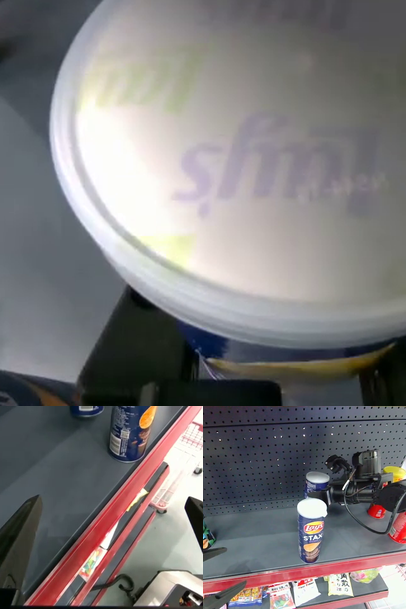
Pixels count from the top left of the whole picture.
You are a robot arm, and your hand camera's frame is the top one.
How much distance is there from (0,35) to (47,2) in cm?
6.5

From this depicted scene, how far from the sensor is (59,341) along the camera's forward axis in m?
0.275

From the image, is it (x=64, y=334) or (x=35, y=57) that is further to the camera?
(x=35, y=57)

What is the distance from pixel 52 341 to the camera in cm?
27.6

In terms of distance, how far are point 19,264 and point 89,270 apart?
5.2 centimetres

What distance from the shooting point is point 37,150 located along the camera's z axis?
0.364 meters

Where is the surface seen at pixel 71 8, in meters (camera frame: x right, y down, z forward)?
(-0.142, -0.212, 0.469)

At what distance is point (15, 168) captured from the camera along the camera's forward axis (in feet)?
1.172

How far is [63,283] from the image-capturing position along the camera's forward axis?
0.296 m

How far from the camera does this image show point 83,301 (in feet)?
0.942

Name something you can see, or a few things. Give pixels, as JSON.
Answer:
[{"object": "white lid", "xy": [301, 163]}]

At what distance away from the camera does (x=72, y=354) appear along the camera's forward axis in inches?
10.60

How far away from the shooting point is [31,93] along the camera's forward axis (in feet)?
1.324

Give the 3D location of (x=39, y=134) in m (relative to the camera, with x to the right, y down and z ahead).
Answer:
(-0.140, -0.059, 0.374)

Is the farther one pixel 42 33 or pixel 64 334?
pixel 42 33

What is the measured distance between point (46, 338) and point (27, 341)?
0.49 inches

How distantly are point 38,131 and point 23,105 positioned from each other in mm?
39
